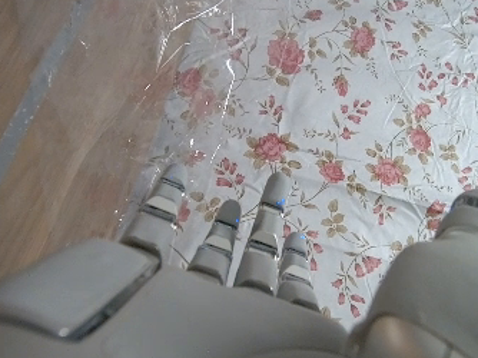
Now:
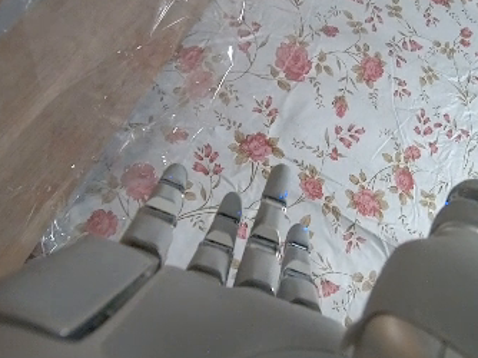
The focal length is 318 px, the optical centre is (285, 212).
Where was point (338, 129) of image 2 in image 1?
[344, 108]
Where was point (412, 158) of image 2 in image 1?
[423, 115]
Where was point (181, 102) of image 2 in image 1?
[190, 125]
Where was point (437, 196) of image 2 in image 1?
[456, 147]
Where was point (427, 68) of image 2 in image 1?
[417, 22]
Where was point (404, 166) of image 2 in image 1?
[417, 126]
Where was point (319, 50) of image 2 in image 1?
[308, 37]
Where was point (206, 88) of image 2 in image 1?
[211, 105]
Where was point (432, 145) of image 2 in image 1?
[440, 97]
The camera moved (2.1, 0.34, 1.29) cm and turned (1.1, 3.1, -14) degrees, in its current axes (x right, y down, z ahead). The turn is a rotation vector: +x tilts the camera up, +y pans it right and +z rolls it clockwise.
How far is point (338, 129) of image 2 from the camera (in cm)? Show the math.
Match in image 1: (344, 108)
Lens distortion: small, but non-square pixels can throw off triangulation
Depth by eye ≈ 66.1 cm
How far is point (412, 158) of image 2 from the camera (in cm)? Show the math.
Match in image 1: (423, 115)
Lens distortion: small, but non-square pixels can throw off triangulation
Depth by eye ≈ 69.6 cm
